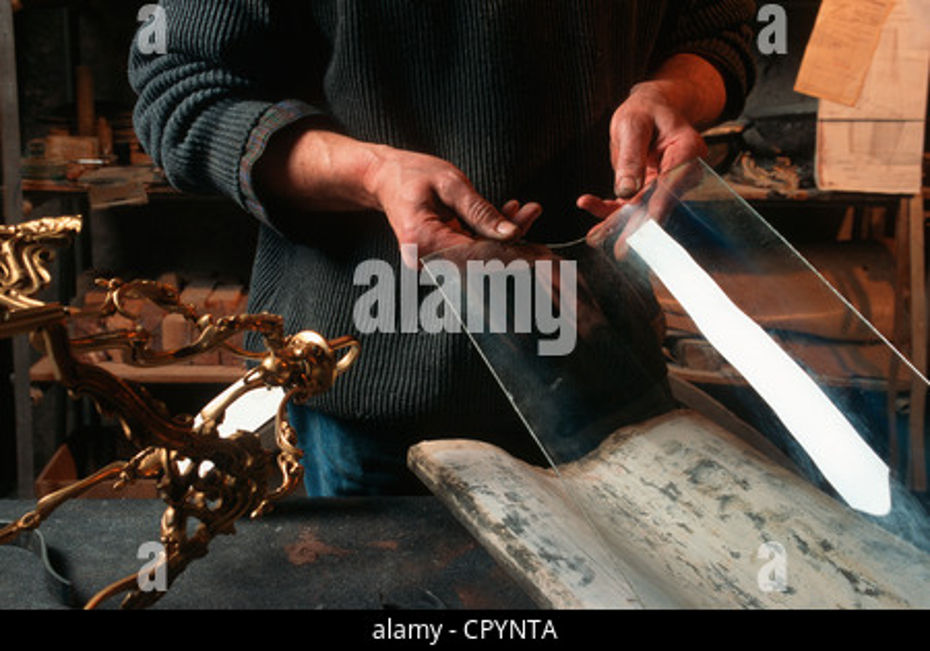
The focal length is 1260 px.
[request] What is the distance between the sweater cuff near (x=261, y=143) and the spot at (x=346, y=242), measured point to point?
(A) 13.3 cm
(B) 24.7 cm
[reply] A
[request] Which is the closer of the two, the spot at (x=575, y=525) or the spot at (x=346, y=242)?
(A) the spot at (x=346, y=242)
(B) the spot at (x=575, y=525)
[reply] B
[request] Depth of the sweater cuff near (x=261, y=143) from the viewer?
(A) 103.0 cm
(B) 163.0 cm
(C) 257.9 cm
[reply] A
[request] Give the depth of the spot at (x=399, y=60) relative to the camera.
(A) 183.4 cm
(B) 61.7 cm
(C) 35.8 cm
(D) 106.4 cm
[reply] D
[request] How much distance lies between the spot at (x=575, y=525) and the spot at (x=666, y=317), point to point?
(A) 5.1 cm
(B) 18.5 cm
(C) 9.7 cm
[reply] B
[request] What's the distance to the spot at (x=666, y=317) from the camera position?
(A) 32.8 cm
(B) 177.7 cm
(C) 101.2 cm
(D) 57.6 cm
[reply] C
